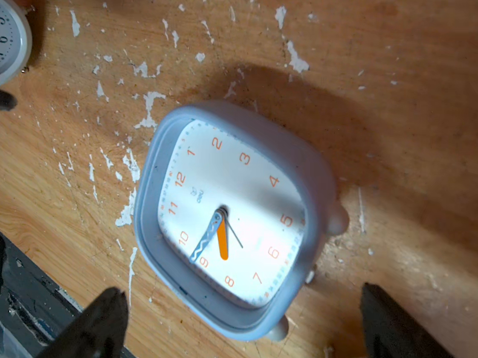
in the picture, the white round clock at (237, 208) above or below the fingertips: above
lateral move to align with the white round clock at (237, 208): left 0.3 cm
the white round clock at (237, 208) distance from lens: 13.4 cm
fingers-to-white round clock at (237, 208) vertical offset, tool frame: up 0.1 cm
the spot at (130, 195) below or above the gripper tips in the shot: above
